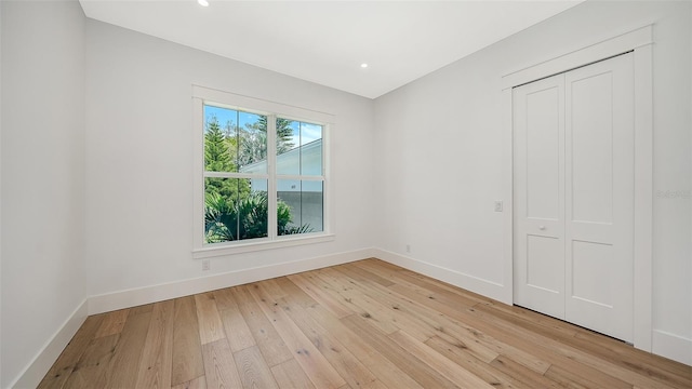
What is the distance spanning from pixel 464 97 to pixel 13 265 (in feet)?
12.9

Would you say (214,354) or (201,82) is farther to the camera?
(201,82)

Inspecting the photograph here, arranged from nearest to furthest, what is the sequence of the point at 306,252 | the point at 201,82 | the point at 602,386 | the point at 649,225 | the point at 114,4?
the point at 602,386, the point at 649,225, the point at 114,4, the point at 201,82, the point at 306,252

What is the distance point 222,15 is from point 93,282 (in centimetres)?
277

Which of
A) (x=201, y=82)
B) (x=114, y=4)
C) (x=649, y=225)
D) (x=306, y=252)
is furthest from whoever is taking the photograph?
(x=306, y=252)

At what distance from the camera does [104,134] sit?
2.31 m

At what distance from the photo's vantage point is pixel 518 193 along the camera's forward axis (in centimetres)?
248

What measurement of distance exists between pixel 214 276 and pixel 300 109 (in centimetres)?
244

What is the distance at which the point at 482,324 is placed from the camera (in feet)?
6.95

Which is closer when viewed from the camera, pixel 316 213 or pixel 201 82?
pixel 201 82

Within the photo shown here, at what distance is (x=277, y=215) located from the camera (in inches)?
135

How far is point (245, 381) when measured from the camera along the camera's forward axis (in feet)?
4.86

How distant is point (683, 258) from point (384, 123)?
3.36m

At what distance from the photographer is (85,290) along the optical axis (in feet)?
7.26

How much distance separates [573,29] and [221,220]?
4094 millimetres

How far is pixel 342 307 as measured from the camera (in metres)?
2.44

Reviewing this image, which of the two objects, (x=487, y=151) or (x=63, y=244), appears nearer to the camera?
(x=63, y=244)

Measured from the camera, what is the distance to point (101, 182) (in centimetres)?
229

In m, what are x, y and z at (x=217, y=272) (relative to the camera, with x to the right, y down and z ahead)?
(-1.52, 0.93, 2.86)

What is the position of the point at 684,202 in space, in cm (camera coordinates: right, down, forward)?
(230, 6, 164)

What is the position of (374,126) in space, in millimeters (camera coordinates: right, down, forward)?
(507, -1197, 4262)

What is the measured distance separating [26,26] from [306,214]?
297cm

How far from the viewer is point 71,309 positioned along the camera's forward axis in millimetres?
1936
